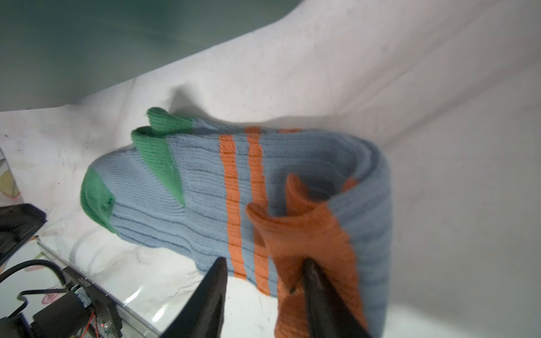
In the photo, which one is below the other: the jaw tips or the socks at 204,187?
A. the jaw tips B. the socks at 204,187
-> A.
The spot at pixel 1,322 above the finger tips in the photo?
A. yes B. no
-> B.
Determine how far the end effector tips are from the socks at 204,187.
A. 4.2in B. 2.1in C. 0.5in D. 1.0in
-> B.
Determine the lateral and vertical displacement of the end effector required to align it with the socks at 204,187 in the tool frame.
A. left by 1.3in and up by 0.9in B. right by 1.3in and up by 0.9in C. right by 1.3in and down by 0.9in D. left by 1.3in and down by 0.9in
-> A.
